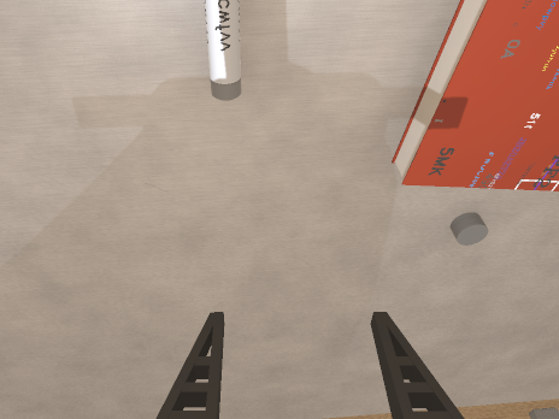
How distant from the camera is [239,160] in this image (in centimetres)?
32.8

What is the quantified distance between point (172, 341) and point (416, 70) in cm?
36.3

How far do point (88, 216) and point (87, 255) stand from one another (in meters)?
0.049

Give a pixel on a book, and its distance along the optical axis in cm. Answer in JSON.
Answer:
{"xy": [529, 88], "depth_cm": 28.7}

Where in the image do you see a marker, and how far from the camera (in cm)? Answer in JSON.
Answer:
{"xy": [222, 13], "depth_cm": 23.7}

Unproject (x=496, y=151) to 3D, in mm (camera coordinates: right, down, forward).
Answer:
(146, -39, 319)

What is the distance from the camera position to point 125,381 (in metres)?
0.540

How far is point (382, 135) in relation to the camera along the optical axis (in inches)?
12.98

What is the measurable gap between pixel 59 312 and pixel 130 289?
8.0 cm

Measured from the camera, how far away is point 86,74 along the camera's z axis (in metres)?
0.268

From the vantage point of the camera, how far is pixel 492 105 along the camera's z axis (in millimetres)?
292

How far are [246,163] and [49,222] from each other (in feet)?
0.533

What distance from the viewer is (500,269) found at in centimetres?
46.5

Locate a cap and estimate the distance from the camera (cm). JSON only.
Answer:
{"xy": [469, 229], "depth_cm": 39.1}

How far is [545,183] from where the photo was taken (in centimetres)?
34.8

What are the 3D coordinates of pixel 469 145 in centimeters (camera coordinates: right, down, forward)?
(12.5, -4.2, 31.2)

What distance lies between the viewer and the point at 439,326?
0.532m
